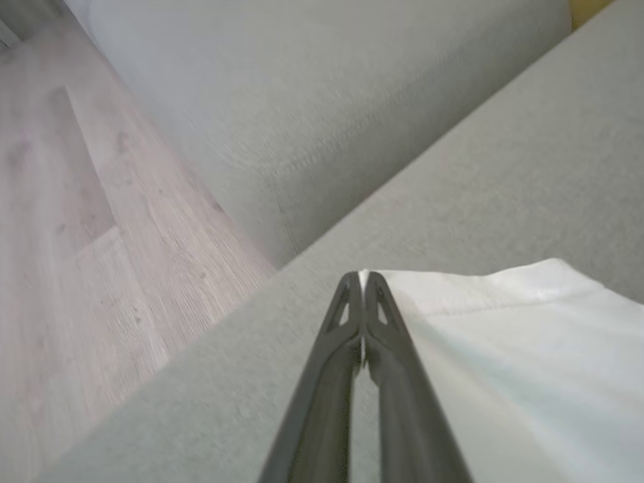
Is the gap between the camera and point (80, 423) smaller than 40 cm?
no
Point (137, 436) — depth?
It's about 20.2 cm away.
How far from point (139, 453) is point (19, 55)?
Best guess: 301.3 cm.
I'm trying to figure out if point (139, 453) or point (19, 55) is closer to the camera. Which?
Point (139, 453).
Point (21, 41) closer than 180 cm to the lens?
no
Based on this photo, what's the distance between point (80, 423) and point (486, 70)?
~90.0 cm
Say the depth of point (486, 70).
Around 39.3 cm.
